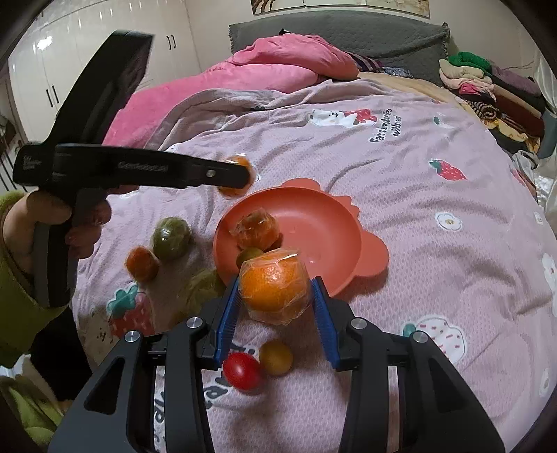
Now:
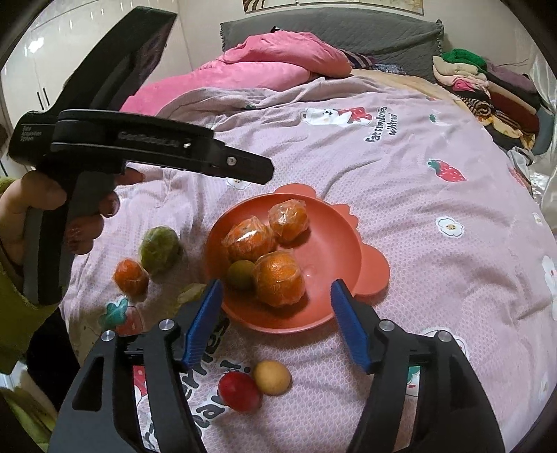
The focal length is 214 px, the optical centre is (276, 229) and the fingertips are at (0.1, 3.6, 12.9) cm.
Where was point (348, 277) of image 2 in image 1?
[348, 264]
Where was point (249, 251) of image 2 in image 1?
[256, 238]
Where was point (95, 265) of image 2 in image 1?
[107, 253]
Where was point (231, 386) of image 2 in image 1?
[235, 369]
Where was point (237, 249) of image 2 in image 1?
[244, 237]
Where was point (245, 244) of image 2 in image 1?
[252, 232]
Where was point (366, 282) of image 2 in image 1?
[364, 268]
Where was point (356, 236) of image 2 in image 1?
[357, 225]
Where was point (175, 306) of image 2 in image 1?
[186, 288]
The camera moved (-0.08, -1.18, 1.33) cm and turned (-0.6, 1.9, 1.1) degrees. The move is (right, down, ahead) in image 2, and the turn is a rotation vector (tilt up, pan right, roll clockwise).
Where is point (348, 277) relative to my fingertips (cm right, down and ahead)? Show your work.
Match in image 1: (348, 264)
Lens distortion: too large to triangulate
Estimated depth ≈ 15.8 cm
Right of the camera ≈ 5.7 cm
Down from the camera ≈ 3.7 cm
Offset = (right, down, depth) − fingertips = (5.7, 3.7, 15.8) − (0.1, 3.6, 12.9) = (5.6, 0.1, 2.9) cm
Would the fingertips close on that exact spot? no
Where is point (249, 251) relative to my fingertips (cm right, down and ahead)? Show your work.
Match in image 1: (256, 238)
Lens distortion: small
Without the rotation = (256, 238) rotated by (0.6, -1.9, -1.1) degrees = (249, 236)
Parallax in y = 236 − 251 = -15 px
Pixels from centre = 236 − 229 = 7 px
Depth = (focal length × move down − pixels from centre × move ahead) ÷ parallax = (214 × (-1.18) − 7 × 1.33) ÷ (-15) = (-252.52 − 9.31) ÷ (-15) = -261.83 ÷ (-15) = 17.5 cm
Right of the camera = (x − centre x) × depth ÷ focal length = (249 − 276) × 17.5 ÷ 214 = -2.2 cm
Down from the camera = (y − centre y) × depth ÷ focal length = (251 − 229) × 17.5 ÷ 214 = 1.8 cm
Offset = (right, down, depth) − fingertips = (-2.2, 1.8, 17.5) − (0.1, 3.6, 12.9) = (-2.3, -1.8, 4.6) cm
Would the fingertips close on that exact spot? no
